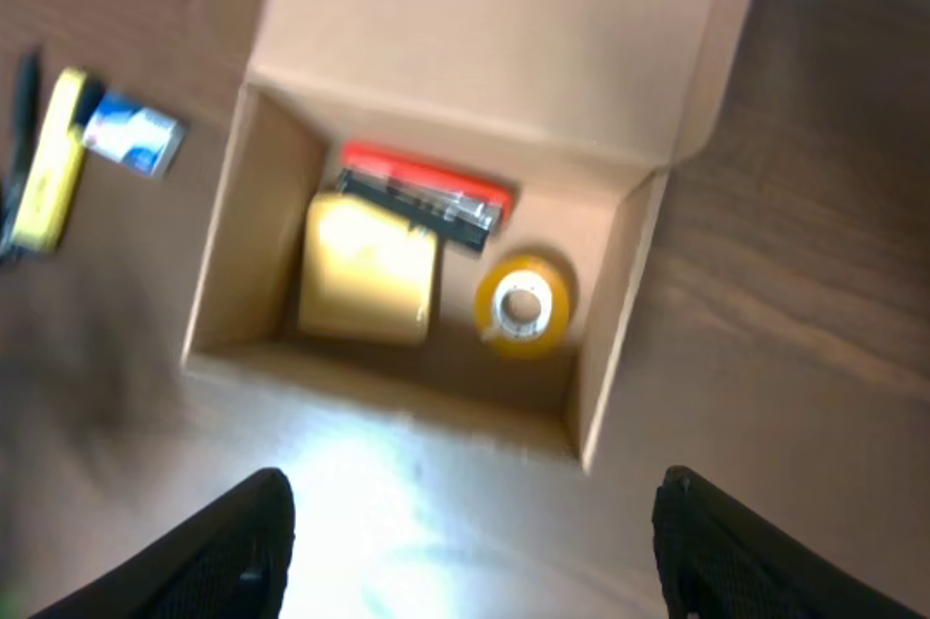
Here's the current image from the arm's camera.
if the hand moves 20 cm straight ahead, does it still fall short of the yellow highlighter at column 78, row 90 Answer: yes
Relative to the hand, does the tape roll fall on the left or right? Answer: right
Checking alignment with the yellow highlighter at column 78, row 90: does the arm go left or right? Answer: left
Along the gripper's pointing direction, how far is the fingertip plane from the tape roll? Answer: 22.9 cm
